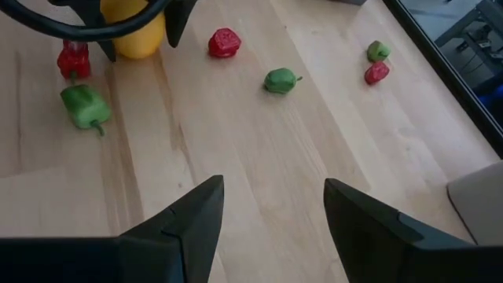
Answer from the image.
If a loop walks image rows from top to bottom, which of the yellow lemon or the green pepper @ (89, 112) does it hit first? the yellow lemon
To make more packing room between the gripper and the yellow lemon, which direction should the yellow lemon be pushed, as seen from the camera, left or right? left
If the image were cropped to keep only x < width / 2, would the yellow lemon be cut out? no
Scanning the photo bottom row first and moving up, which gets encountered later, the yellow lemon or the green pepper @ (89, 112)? the yellow lemon
